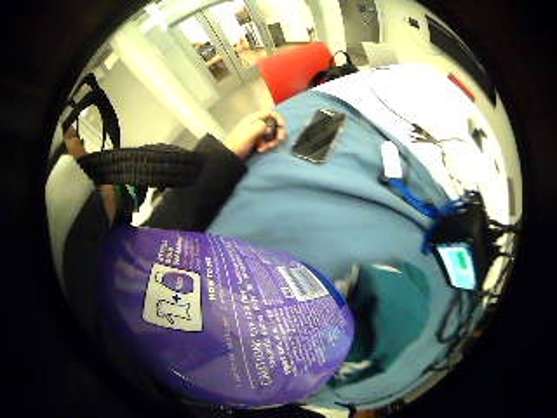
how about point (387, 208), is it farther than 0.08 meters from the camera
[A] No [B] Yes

B

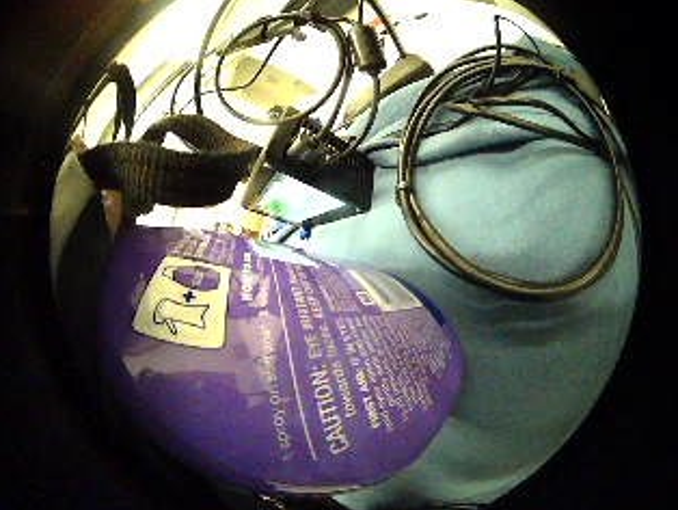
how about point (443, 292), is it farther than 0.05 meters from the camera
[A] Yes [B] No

A

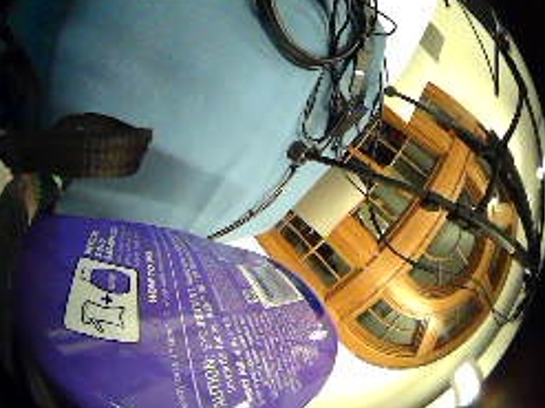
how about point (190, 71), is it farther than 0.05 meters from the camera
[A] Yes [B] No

A

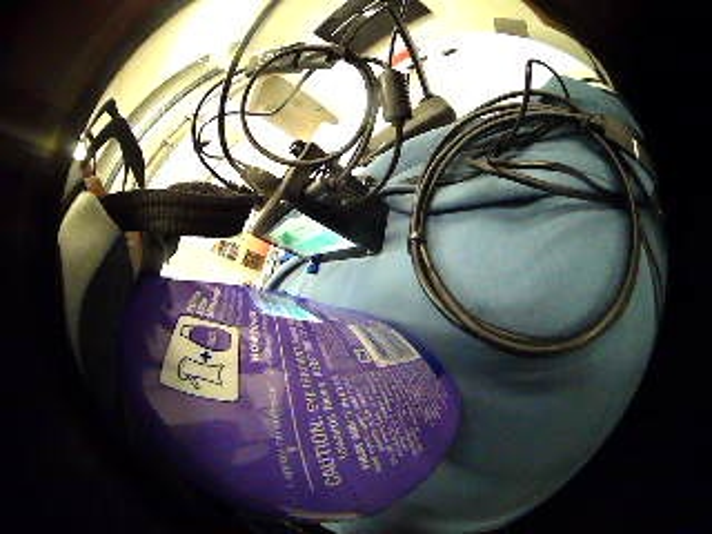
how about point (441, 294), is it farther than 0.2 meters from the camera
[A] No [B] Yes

A

